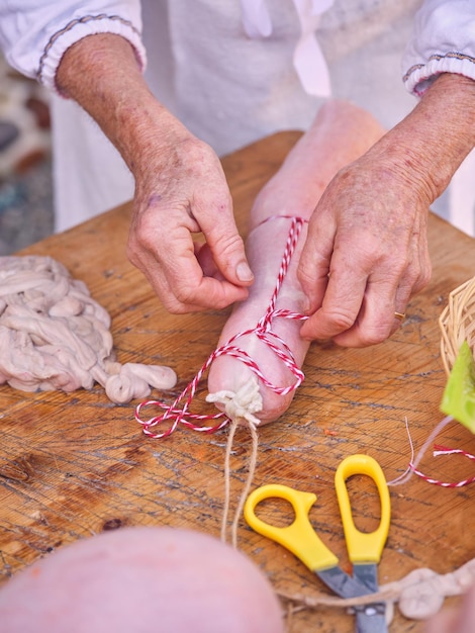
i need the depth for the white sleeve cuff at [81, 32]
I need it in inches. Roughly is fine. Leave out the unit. 40
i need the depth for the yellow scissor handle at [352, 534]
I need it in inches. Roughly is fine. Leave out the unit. 31
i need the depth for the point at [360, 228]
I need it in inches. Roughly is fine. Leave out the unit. 33
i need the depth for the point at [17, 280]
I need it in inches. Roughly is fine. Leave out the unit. 38
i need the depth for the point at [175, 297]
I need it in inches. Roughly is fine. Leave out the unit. 36
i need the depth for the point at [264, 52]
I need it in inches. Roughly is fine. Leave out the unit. 46
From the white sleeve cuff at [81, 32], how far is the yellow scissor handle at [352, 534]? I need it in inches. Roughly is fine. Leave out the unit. 20
